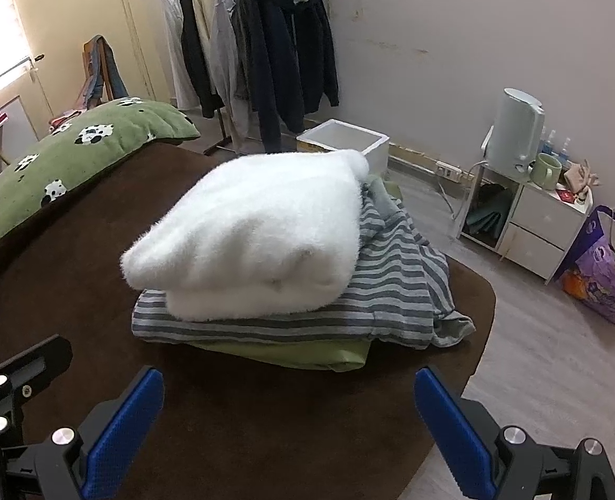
For the surface at 470,133 versus the surface at 106,160, the deeper object is the surface at 470,133.
In camera coordinates, the surface at 187,384 has a depth of 51.1 cm.
The surface at 312,289 lies at roughly 40.4 cm from the camera.
In terms of distance to the camera, between the surface at 423,497 and the surface at 236,254 the larger belongs to the surface at 423,497.
The depth of the surface at 429,283 is 53.4 cm.
The vector from the surface at 312,289 to the surface at 187,384 has a length of 30.5 cm.
